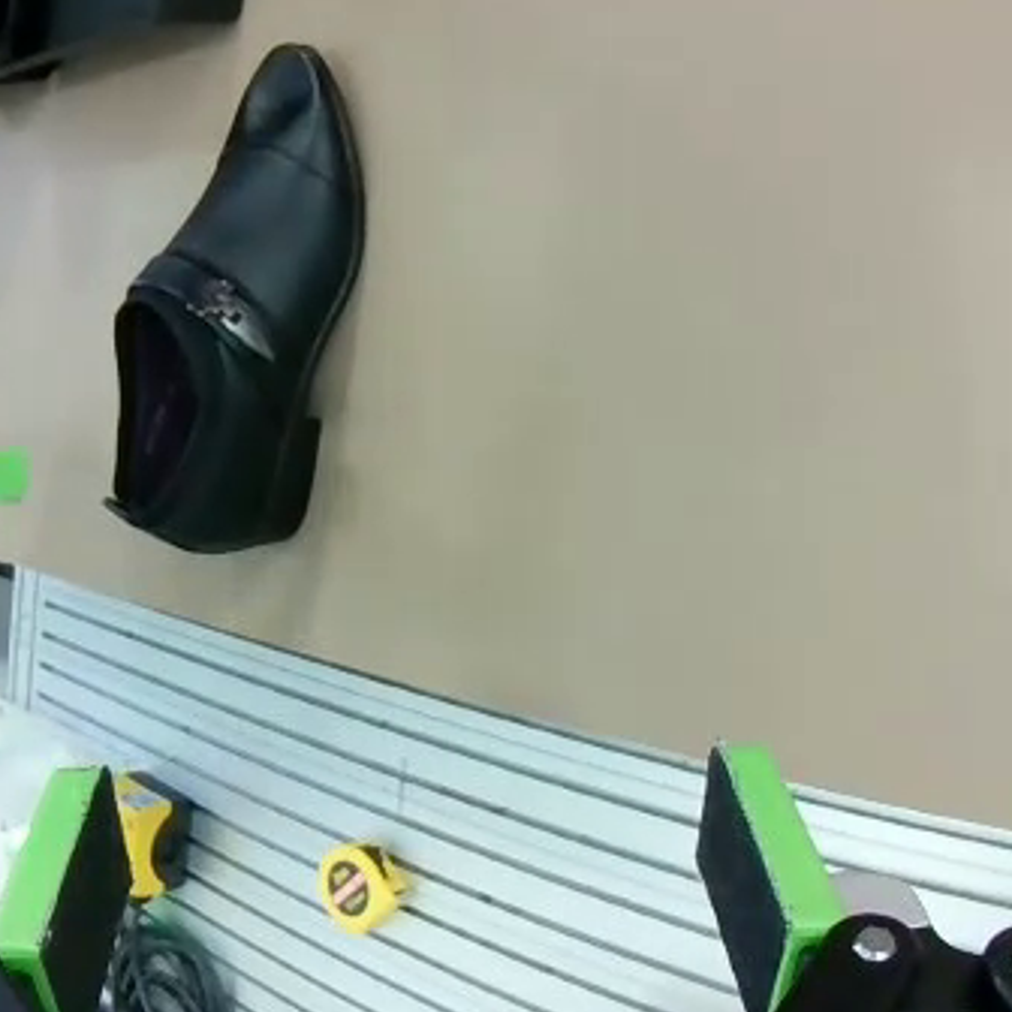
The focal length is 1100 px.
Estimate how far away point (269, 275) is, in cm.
53.7
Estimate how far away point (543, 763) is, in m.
0.64
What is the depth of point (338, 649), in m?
0.56
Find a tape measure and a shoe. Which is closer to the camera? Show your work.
Tape measure: pixel (365, 883), depth ≈ 70.4 cm
Shoe: pixel (224, 326), depth ≈ 52.6 cm
Depths: 52.6 < 70.4
Answer: shoe
